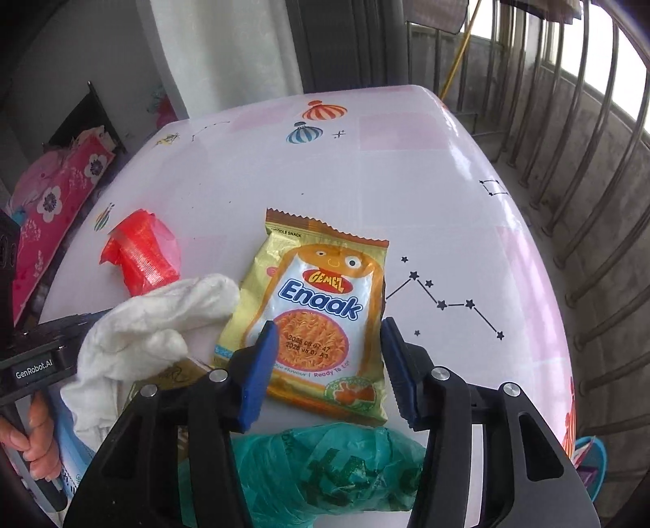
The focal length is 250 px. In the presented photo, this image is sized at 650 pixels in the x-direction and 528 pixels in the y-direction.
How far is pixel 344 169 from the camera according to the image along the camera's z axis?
8.49 inches

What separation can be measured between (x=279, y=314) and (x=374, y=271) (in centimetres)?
5.7

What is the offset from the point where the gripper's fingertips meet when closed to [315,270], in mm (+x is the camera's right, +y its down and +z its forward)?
(-11, -35, 15)

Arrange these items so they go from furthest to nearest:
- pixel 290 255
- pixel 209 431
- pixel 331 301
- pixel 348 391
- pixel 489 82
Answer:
pixel 489 82
pixel 290 255
pixel 331 301
pixel 348 391
pixel 209 431

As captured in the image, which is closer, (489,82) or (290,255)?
(290,255)

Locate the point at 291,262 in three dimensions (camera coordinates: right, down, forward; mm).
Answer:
(-25, -3, 150)

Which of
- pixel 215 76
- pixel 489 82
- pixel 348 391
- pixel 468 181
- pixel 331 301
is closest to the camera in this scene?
pixel 348 391

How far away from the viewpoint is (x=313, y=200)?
0.644 ft

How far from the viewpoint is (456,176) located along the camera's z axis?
0.195 meters

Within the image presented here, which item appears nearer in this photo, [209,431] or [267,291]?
[209,431]

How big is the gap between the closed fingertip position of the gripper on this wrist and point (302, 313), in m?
0.021

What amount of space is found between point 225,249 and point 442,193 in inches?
6.98

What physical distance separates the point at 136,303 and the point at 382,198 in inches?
7.15

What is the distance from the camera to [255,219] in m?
0.193

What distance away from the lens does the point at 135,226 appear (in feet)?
0.474

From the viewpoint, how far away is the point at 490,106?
95.4 cm

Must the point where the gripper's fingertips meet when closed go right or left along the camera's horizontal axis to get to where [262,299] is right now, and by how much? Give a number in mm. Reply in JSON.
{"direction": "left", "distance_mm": 41}

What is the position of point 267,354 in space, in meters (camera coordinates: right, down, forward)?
(-0.026, 0.035, 0.095)

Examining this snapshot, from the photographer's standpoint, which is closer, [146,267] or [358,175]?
[146,267]

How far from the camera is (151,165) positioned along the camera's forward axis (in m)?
0.305

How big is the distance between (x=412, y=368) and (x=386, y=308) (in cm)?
6.1

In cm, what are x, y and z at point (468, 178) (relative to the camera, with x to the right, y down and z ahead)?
(12.3, -8.0, 19.2)

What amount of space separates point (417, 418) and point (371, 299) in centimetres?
7.4

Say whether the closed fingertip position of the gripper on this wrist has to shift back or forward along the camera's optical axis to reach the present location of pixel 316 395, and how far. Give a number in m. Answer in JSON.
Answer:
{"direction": "back", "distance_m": 0.023}

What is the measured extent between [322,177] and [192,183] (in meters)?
0.157

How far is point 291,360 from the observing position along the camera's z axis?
0.375ft

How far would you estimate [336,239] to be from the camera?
0.504ft
